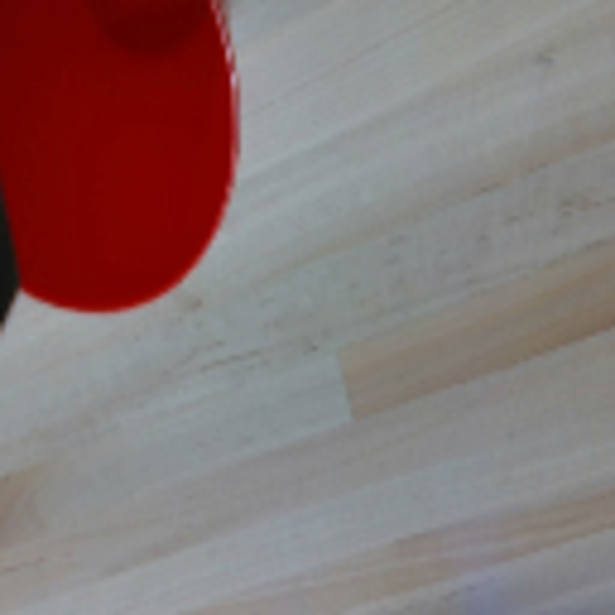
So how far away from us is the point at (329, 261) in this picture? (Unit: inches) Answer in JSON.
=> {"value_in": 9.7}
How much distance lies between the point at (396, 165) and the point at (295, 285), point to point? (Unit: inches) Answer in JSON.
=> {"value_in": 2.2}
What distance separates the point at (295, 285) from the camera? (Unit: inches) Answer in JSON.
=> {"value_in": 9.9}
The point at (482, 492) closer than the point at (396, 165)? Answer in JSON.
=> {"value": false}
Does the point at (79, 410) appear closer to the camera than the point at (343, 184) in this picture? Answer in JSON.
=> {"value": false}
